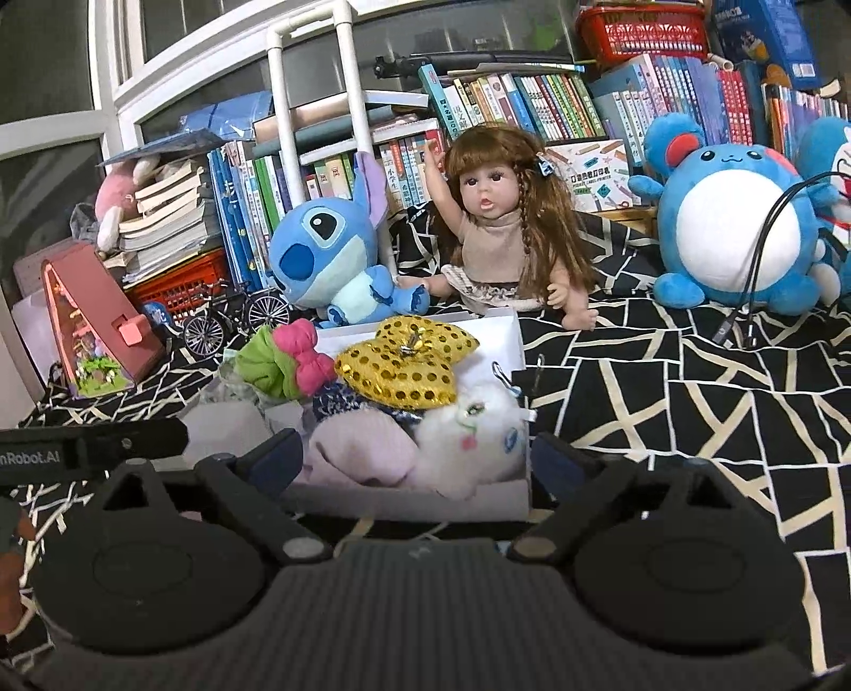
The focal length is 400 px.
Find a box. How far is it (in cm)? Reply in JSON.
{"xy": [595, 169], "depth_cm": 46.2}
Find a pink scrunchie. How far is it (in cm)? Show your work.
Position in the image: (297, 339)
Edges: (288, 324), (322, 385)
Apparent size = sqrt((322 - 288)**2 + (385 - 324)**2) = 70 px
Physical size ~ 5.9 cm
Depth = focal length * physical size / apparent size = 400 * 5.9 / 70 = 33.7 cm
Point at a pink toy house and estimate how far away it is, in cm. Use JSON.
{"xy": [107, 344], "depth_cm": 46.7}
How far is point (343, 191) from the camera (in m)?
0.540
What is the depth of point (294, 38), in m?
0.569
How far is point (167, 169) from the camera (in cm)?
51.1
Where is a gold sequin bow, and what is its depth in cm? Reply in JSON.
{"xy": [403, 368], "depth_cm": 25.1}
